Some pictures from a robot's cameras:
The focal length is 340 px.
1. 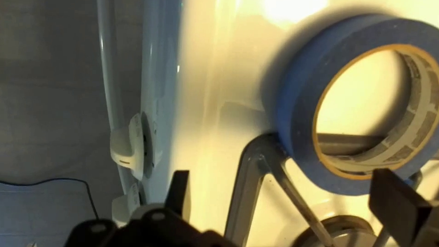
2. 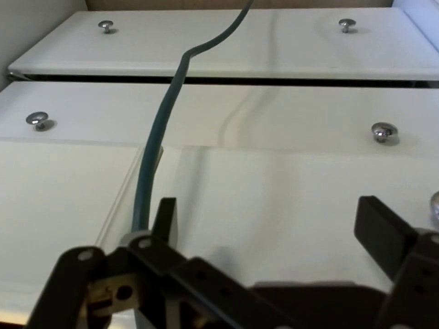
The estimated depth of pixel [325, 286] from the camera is 9.7 centimetres.
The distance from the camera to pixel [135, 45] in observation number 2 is 63.6 centimetres.
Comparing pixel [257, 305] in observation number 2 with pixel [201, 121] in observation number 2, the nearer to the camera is pixel [257, 305] in observation number 2.
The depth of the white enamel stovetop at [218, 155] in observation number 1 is 22.2 centimetres.
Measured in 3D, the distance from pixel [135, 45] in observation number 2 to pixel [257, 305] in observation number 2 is 64.0 centimetres.
